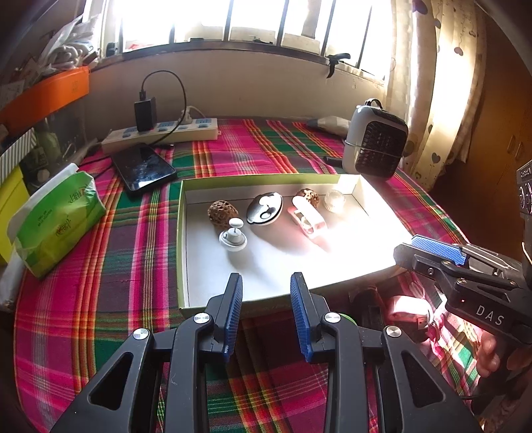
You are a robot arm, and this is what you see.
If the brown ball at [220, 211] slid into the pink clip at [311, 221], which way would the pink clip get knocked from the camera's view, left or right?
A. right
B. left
A

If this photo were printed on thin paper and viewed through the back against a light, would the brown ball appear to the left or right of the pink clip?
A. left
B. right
B

